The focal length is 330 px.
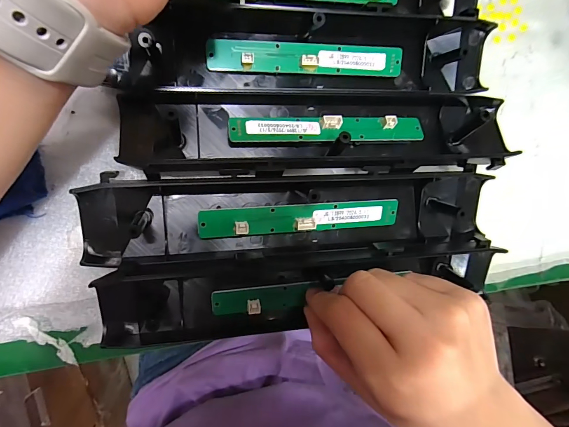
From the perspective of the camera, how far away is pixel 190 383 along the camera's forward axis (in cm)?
31.6

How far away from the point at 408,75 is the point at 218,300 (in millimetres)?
214

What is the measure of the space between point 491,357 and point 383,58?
0.197 meters

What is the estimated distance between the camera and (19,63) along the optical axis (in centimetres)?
8.6

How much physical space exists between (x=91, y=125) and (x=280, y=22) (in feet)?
0.480

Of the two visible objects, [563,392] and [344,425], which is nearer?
[344,425]

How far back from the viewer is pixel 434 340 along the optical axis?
0.497ft

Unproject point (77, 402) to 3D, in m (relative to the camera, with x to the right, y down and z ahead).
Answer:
(-0.398, 0.363, 0.602)

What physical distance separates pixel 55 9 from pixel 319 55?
0.581 ft

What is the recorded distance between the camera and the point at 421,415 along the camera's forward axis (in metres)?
0.150

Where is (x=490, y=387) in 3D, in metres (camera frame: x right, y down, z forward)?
(0.102, 0.087, 0.171)

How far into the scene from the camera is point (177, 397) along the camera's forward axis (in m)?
0.312

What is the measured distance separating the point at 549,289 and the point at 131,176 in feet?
4.266

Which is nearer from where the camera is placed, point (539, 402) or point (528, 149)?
point (528, 149)

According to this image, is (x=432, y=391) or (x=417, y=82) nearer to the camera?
(x=432, y=391)

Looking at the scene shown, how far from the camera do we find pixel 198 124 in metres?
0.217

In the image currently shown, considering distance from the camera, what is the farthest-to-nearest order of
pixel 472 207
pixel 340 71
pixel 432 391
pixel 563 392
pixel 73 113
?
pixel 563 392 > pixel 472 207 > pixel 340 71 > pixel 73 113 > pixel 432 391

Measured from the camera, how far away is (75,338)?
202mm

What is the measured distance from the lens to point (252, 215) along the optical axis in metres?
0.209

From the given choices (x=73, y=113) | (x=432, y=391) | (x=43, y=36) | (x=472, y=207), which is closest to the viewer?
(x=43, y=36)

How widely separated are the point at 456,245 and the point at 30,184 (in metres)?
0.292

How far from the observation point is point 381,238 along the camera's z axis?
24.6 centimetres

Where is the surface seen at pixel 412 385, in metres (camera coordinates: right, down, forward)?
(0.055, 0.075, 0.147)
